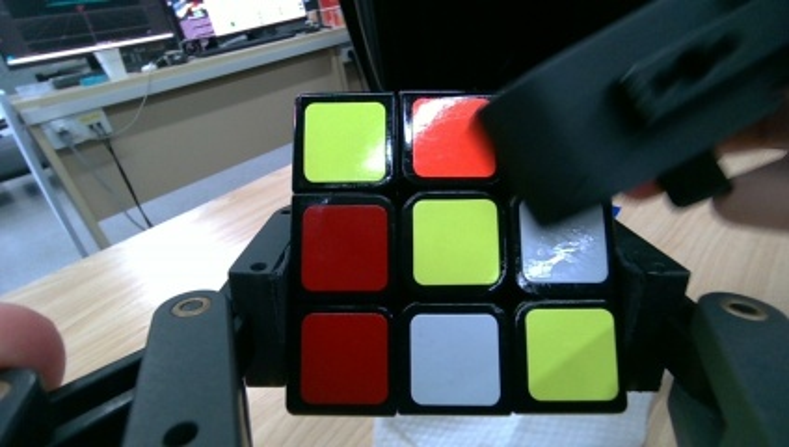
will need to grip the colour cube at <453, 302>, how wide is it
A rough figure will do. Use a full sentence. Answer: The colour cube at <453, 302> has a width of 6 centimeters.
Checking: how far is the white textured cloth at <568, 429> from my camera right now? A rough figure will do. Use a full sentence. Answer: The depth of the white textured cloth at <568, 429> is 19 centimeters.
